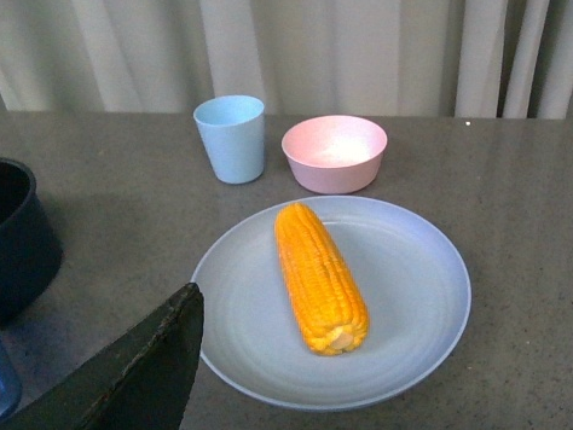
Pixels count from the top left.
[request] What is the two-direction offset between the gripper axis and the corn?
[reply] Left: 3.3cm; down: 17.4cm.
[request] Is the fingertip distance to the plate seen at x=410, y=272 shorter than 10cm? (Y/N)
[reply] N.
[request] What distance along the pointing axis separates the jaws from the corn?
[reply] ~18.2cm.
